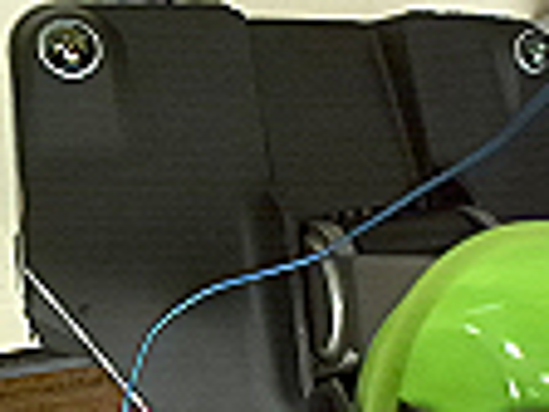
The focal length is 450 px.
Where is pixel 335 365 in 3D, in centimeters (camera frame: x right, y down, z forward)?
(5.0, 13.0, 36.1)

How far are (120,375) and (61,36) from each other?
0.989 ft

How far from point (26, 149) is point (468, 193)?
44.1 cm

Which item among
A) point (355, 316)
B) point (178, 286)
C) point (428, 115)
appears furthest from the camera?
point (428, 115)

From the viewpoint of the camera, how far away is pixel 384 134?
1.745ft

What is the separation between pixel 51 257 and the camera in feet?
1.23

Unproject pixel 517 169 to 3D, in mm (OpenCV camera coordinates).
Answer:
(295, -45, 545)

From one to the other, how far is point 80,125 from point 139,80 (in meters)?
0.07

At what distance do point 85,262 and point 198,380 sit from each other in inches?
5.49

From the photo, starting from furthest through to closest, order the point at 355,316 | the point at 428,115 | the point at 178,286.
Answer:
the point at 428,115
the point at 178,286
the point at 355,316

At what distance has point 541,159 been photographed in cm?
55.9

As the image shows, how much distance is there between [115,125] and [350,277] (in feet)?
0.83

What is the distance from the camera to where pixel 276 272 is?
0.38m

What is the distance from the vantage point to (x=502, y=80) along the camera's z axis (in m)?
0.56

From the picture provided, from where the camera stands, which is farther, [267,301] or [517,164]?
[517,164]

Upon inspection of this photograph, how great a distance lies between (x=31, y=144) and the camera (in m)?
0.39

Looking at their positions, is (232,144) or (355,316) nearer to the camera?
(355,316)

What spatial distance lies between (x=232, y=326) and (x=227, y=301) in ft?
0.07

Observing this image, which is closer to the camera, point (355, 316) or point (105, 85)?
point (355, 316)

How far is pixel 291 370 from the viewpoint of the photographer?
0.39 metres

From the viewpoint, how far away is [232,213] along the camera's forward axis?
16.25 inches

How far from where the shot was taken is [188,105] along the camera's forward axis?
43.0cm

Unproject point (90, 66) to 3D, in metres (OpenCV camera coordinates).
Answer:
(-0.169, -0.129, 0.409)
